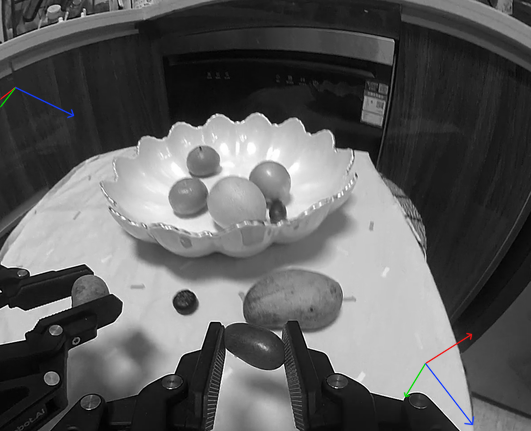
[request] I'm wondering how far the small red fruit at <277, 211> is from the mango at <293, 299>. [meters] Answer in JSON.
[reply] {"answer_m": 0.121}
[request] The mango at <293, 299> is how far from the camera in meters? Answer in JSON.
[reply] {"answer_m": 0.188}
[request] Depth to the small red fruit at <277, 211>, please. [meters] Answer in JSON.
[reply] {"answer_m": 0.291}
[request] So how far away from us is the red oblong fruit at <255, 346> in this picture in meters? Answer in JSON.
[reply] {"answer_m": 0.105}
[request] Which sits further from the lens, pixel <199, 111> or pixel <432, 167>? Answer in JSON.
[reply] {"answer": "pixel <199, 111>"}
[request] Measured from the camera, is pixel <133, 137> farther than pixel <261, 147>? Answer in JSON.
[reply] {"answer": true}
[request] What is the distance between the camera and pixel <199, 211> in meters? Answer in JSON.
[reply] {"answer_m": 0.314}
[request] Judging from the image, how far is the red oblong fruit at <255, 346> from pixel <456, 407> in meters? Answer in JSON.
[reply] {"answer_m": 0.174}
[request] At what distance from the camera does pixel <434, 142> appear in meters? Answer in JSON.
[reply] {"answer_m": 0.426}
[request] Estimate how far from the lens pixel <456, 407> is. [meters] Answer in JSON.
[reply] {"answer_m": 0.129}
